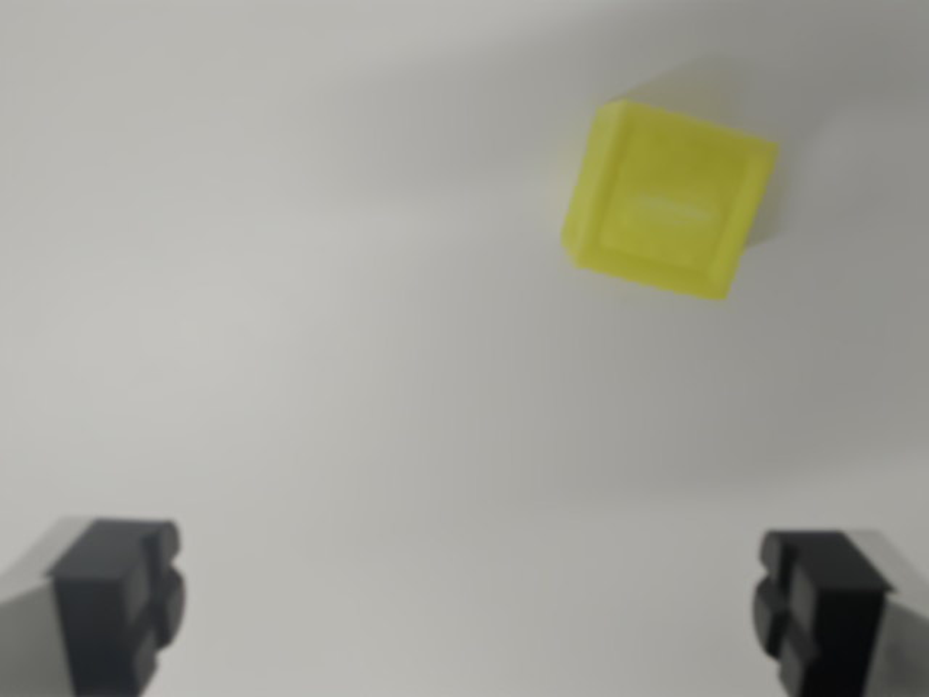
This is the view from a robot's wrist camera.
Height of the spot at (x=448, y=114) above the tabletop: 0.0 centimetres.
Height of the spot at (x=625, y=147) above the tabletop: 5.6 centimetres.
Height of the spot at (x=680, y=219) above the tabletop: 5.4 centimetres.
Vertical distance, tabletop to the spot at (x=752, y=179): 5.6 centimetres.
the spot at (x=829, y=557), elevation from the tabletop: 21.5 centimetres.
